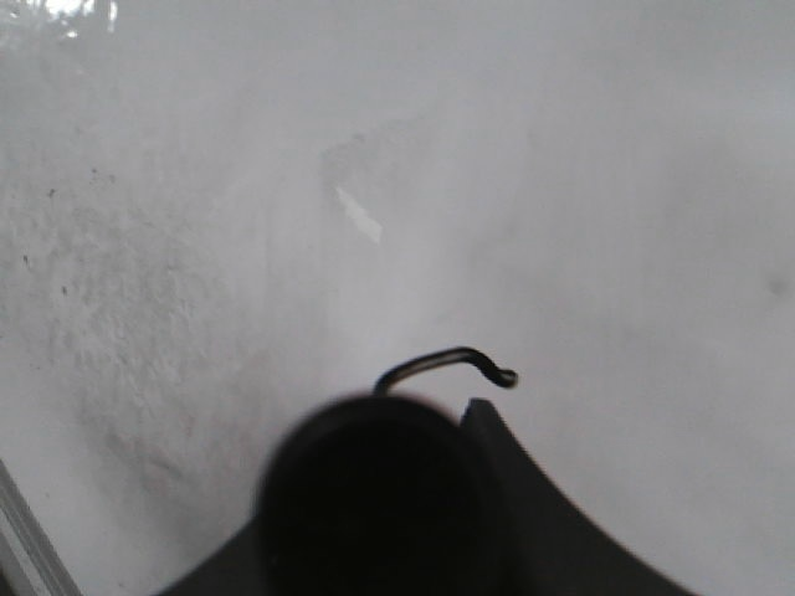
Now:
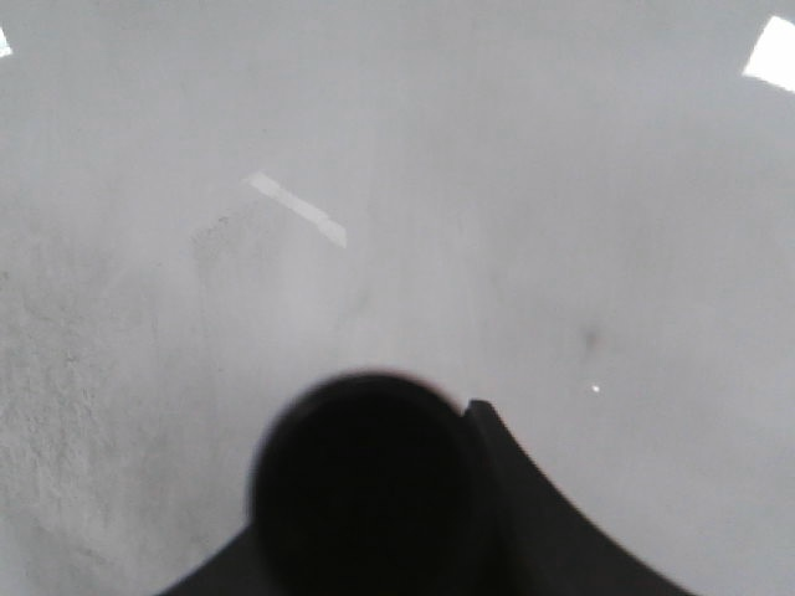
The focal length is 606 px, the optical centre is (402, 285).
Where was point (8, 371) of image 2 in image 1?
[101, 275]
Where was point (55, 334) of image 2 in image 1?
[158, 241]
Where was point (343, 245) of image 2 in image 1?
[487, 172]
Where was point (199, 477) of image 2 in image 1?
[298, 398]
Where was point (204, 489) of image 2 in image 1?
[302, 411]
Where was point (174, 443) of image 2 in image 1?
[275, 361]
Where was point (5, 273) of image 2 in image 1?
[112, 176]
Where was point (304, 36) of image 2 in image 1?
out of view
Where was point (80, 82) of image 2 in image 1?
out of view
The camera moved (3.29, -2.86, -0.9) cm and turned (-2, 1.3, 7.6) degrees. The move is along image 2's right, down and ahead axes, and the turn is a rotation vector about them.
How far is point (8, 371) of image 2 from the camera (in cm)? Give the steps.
Same point in image 1: (101, 275)
Lens distortion: small
Without the rotation = (101, 275) rotated by (2, -1.3, -7.6) degrees = (84, 295)
Shift in x = 84 - 8 = 76 px
Pixels from centre = 84 - 402 = -318 px
Depth = (focal length · move right - pixels from centre · move ahead) / shift = (606 · 3.29 - (-318) · (-0.9)) / 76 = (1993.74 - 286.2) / 76 = 1707.54 / 76 = 22.5 cm
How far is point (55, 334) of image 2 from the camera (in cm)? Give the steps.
Same point in image 1: (158, 241)
Lens distortion: small
Without the rotation = (158, 241) rotated by (2, -1.3, -7.6) degrees = (136, 253)
Shift in x = 136 - 55 = 81 px
Pixels from centre = 136 - 402 = -266 px
Depth = (focal length · move right - pixels from centre · move ahead) / shift = (606 · 3.29 - (-266) · (-0.9)) / 81 = (1993.74 - 239.4) / 81 = 1754.34 / 81 = 21.7 cm
